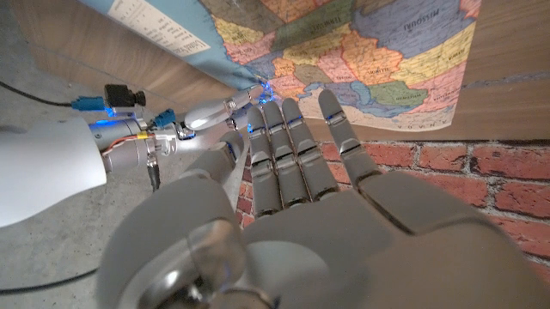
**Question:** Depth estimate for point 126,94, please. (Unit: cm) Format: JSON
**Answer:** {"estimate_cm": 24.0}

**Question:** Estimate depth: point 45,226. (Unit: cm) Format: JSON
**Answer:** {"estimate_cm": 57.7}

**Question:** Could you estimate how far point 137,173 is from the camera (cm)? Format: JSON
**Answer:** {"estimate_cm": 73.8}

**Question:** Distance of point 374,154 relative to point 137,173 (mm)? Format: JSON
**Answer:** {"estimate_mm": 847}

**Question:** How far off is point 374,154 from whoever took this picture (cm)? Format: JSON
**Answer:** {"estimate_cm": 58.7}

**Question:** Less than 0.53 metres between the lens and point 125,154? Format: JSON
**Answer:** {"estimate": true}

